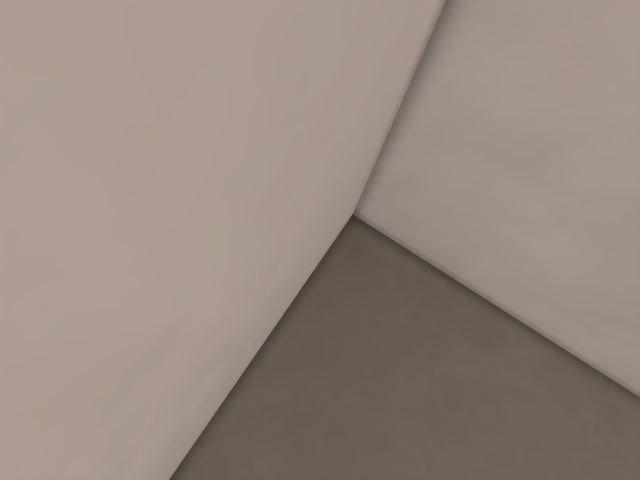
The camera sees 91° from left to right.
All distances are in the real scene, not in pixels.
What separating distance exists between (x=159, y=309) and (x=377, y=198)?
0.749 m

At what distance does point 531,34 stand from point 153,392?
0.547 meters

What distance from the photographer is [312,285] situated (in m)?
0.966

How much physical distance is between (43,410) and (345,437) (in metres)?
0.863

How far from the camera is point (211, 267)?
0.218 meters

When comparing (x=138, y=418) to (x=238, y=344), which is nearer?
(x=138, y=418)

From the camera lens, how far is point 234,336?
44.5cm

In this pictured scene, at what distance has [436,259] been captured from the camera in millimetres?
965

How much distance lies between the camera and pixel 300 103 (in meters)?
0.191

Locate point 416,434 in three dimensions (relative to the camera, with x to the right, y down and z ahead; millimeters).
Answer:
(265, 534, 860)

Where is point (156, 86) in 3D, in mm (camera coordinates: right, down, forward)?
(-49, -46, 95)

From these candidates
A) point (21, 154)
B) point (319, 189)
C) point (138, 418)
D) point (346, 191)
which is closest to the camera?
point (21, 154)

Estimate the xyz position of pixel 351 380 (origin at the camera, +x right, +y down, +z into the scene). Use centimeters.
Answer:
(9.0, 40.0, 89.1)

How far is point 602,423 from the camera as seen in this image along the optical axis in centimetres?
90.2

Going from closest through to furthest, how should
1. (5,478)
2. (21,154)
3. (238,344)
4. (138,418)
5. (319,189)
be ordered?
(21,154) → (5,478) → (138,418) → (319,189) → (238,344)

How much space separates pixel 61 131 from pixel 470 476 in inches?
43.70

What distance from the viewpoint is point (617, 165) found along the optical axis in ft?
1.415

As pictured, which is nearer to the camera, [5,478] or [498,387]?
[5,478]

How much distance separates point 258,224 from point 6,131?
187 millimetres

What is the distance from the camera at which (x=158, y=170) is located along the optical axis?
116 millimetres

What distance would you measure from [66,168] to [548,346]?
3.981 feet

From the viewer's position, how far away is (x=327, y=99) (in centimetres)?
22.7

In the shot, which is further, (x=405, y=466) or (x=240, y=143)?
(x=405, y=466)
